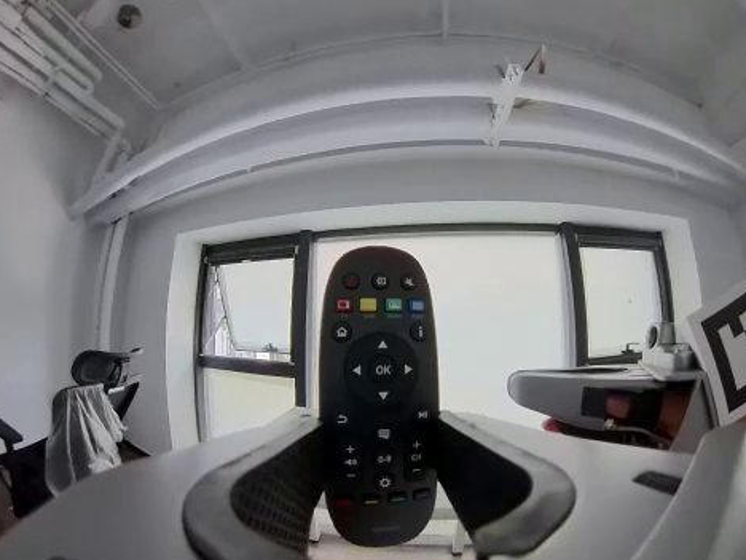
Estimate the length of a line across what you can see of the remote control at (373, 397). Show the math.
True span: about 5.1 cm
Endpoints: (319, 397), (437, 397)
Span in pixels = 437 - 319 = 118 px
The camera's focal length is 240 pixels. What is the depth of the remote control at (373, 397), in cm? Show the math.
Distance from the camera = focal length * true span / span in pixels = 240 * 5.1 / 118 = 10.4 cm
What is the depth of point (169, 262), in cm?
133.3
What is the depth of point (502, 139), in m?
0.896
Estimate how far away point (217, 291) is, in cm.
169.1
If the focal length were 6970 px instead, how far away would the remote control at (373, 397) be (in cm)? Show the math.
Distance from the camera = focal length * true span / span in pixels = 6970 * 5.1 / 118 = 301.2 cm
